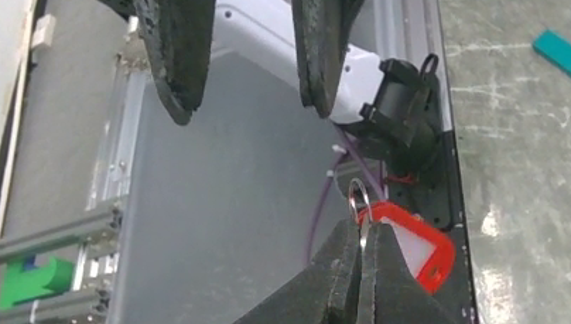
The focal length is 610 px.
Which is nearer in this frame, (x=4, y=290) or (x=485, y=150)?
(x=485, y=150)

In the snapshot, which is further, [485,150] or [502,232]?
[485,150]

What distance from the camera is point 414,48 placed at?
758mm

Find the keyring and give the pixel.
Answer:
(358, 197)

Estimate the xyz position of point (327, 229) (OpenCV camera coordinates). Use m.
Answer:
(0.050, 0.079, 0.716)

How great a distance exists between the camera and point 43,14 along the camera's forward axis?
315.0cm

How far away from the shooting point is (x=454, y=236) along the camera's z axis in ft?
2.05

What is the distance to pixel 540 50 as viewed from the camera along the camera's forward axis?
643 mm

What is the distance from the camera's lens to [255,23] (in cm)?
50.5

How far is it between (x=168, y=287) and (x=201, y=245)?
0.07 meters

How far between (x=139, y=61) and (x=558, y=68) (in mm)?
703

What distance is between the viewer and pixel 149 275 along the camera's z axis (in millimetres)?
852

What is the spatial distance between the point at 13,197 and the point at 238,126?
6.484 ft

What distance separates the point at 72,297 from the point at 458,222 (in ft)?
1.81

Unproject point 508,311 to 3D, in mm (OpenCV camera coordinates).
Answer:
(212, 144, 561)

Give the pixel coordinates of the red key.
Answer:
(410, 248)

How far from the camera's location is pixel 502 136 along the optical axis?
2.101 ft

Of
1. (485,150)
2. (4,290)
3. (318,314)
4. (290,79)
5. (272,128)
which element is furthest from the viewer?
(4,290)

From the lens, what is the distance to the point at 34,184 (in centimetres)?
253.0
